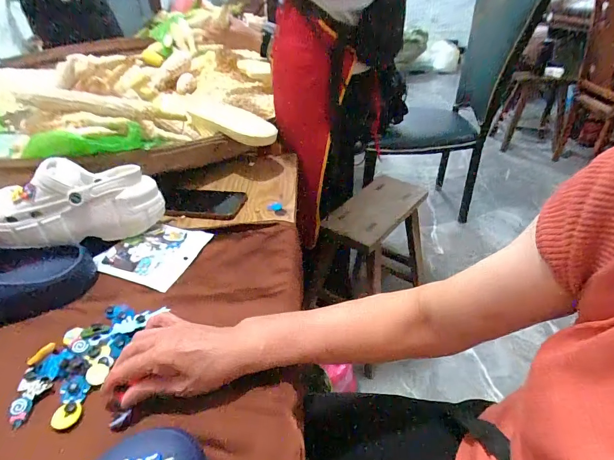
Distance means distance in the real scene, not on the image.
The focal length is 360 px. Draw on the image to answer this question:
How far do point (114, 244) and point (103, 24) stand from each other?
5.874 feet

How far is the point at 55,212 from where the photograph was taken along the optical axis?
51.6 centimetres

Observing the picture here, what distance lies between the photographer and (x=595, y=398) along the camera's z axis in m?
0.21

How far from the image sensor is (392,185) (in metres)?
1.05

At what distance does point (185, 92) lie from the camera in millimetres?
963

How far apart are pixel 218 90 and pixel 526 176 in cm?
199.0

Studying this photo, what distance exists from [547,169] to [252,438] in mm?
2563

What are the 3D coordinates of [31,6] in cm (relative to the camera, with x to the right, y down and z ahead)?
(-149.0, -121.6, 200.3)

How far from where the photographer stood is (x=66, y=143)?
0.56 m

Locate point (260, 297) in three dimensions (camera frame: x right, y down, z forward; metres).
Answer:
(-0.059, 0.086, 0.459)

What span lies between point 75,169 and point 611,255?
63.5cm

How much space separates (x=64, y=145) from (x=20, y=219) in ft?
0.42

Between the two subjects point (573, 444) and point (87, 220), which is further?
point (87, 220)

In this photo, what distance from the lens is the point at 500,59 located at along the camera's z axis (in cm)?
164.5

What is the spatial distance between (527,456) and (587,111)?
274.9 centimetres

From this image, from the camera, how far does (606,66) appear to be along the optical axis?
200.2 centimetres

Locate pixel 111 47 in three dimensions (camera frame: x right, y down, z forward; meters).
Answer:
(-0.844, -0.788, 1.581)

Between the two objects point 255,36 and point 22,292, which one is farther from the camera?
point 255,36

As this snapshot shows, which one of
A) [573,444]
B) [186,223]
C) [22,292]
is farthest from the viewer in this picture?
[186,223]

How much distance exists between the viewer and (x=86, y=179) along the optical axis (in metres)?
0.55

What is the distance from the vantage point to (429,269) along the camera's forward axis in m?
1.45

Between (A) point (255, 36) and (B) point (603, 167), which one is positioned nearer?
(B) point (603, 167)

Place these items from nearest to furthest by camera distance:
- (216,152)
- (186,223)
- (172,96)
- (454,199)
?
1. (186,223)
2. (216,152)
3. (172,96)
4. (454,199)
